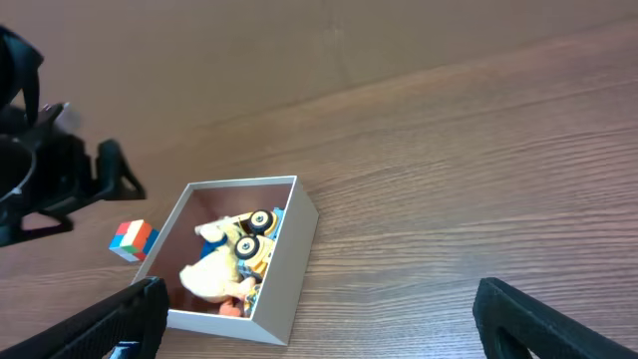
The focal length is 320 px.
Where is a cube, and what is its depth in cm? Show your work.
Position in the image: (136, 234)
Endpoints: (122, 257), (144, 221)
Size in pixels = √((144 − 122)² + (257 − 221)²) = 42 px
Real size ≈ 7.2 cm
Distance = focal length × real size ÷ size in pixels = 320 × 7.2 ÷ 42 = 54.9 cm
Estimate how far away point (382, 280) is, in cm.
39.4
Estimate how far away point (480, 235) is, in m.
0.389
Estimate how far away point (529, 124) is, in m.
0.474
